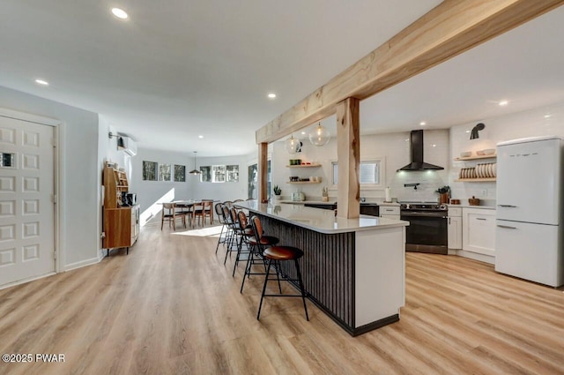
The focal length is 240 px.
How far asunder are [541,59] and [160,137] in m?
6.78

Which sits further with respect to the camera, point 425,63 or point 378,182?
point 378,182

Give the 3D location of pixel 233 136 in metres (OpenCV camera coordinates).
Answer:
(-1.19, -1.26, 5.84)

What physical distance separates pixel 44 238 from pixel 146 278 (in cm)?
158

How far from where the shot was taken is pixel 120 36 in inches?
76.3

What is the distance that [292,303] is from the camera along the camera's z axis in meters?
2.51

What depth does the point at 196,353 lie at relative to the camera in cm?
175

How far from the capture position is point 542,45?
80.6 inches

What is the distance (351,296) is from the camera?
198 cm

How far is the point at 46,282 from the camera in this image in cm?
308

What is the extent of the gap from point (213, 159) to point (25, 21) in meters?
7.94

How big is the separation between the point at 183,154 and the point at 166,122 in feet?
16.3

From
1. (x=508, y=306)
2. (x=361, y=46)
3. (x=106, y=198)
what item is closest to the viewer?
(x=361, y=46)

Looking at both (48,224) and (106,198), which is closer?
(48,224)

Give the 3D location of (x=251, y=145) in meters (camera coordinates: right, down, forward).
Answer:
(-0.90, -1.26, 7.02)

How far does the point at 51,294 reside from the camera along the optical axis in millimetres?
2732

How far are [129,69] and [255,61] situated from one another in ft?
4.43

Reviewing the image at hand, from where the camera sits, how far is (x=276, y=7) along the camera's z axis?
163 cm

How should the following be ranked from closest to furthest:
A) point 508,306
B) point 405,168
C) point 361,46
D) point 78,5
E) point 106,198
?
point 78,5 < point 361,46 < point 508,306 < point 106,198 < point 405,168

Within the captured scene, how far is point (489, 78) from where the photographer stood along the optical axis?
2650mm

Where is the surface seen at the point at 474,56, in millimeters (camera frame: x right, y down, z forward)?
(1828, -1238, 2242)

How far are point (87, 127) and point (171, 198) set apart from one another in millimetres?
5462
